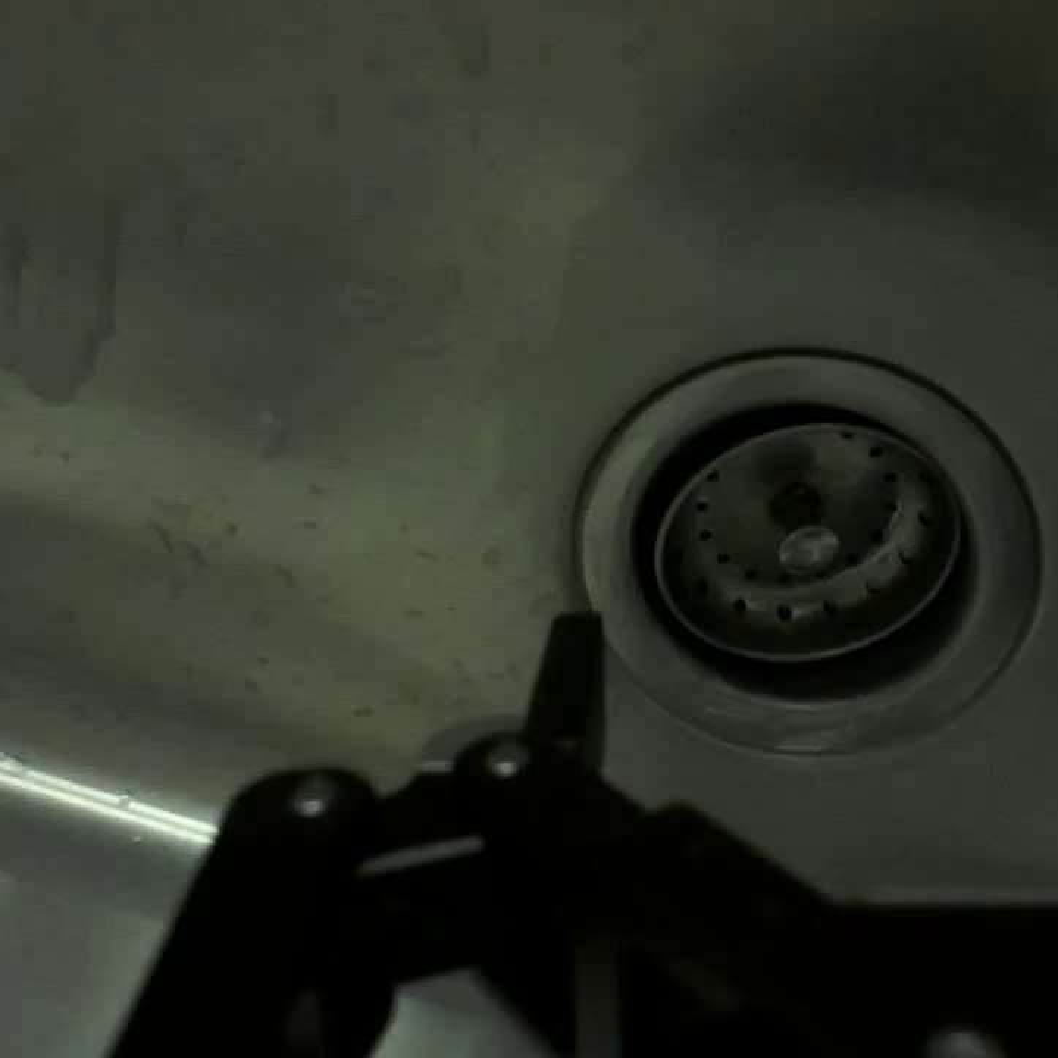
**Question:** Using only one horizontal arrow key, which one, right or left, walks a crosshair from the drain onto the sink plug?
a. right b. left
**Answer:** a

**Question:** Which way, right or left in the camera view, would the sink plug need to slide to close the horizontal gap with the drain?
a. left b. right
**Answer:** a

